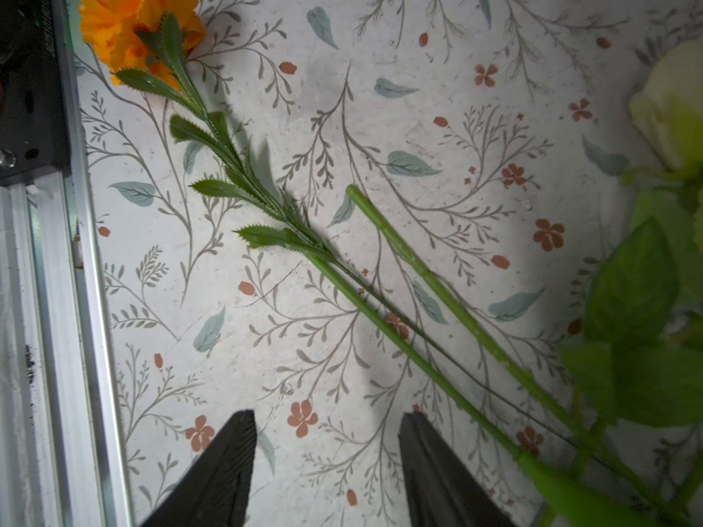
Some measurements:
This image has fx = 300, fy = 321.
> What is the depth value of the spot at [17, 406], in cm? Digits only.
17.9
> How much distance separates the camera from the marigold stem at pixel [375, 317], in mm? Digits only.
165
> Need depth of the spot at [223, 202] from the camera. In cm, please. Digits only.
18.0
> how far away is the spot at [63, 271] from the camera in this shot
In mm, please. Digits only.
184
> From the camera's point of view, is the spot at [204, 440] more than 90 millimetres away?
yes
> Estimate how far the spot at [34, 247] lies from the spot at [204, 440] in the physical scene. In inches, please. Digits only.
6.6
